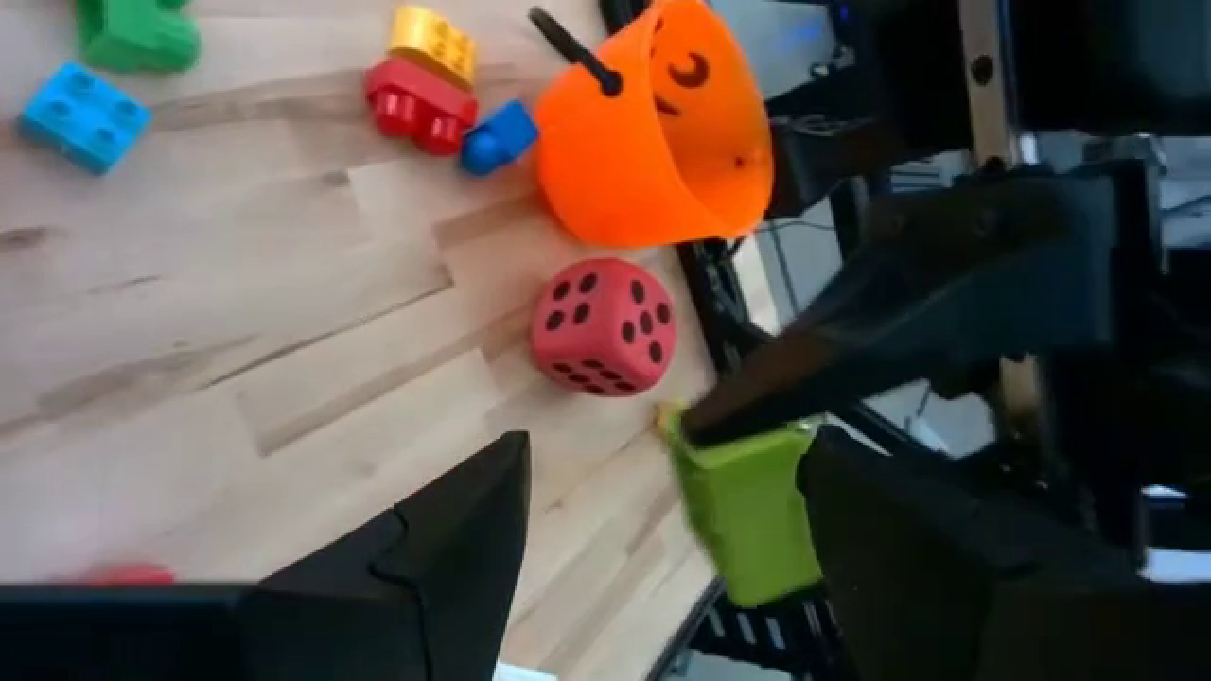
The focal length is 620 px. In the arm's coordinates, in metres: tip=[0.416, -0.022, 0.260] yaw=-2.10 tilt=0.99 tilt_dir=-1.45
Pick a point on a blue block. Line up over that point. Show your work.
Blue block: pixel (82, 116)
Going straight down, the gripper lands at: (180, 458)
Gap right in the image: about -0.055 m
Gap up in the image: about 0.142 m
Image right, in the arm's axes = (cos(yaw), sin(yaw)) = (cos(-2.10), sin(-2.10)) = (-0.505, -0.863)
Image up, in the arm's axes = (-sin(yaw), cos(yaw)) = (0.863, -0.505)
Move = gap right * image right + gap up * image up = -0.055 * (-0.505, -0.863) + 0.142 * (0.863, -0.505) = (0.150, -0.024) m
Target = tip + move = (0.416, -0.022) + (0.150, -0.024) = (0.566, -0.046) m
Distance to move = sqrt(0.150^2 + (-0.024)^2) = 0.152 m
Lined up already (within 0.02 m)? 0.152 >= 0.02, so no
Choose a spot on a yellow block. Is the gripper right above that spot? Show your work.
Yellow block: pixel (430, 44)
Going straight down, the gripper lands at: (180, 458)
Gap right in the image: about 0.106 m
Gap up in the image: about 0.266 m
Image right, in the arm's axes = (cos(yaw), sin(yaw)) = (cos(-2.10), sin(-2.10)) = (-0.505, -0.863)
Image up, in the arm's axes = (-sin(yaw), cos(yaw)) = (0.863, -0.505)
Move = gap right * image right + gap up * image up = 0.106 * (-0.505, -0.863) + 0.266 * (0.863, -0.505) = (0.176, -0.226) m
Target = tip + move = (0.416, -0.022) + (0.176, -0.226) = (0.592, -0.248) m
Distance to move = sqrt(0.176^2 + (-0.226)^2) = 0.286 m
Lined up (within 0.02 m)? 0.286 >= 0.02, so no
